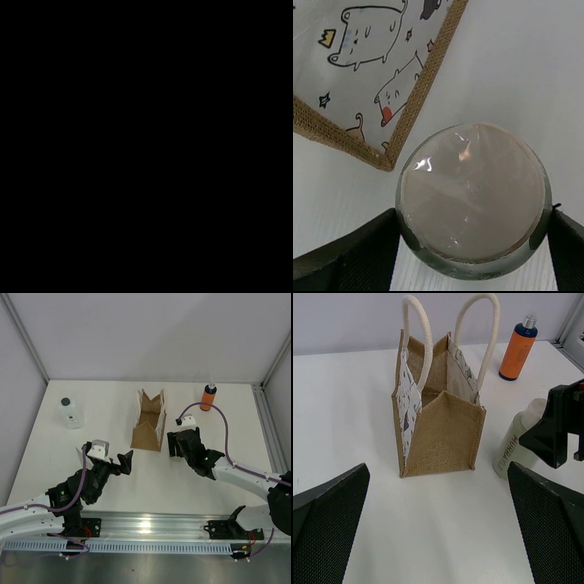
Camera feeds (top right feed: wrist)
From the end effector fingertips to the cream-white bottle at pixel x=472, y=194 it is 2.1 centimeters.
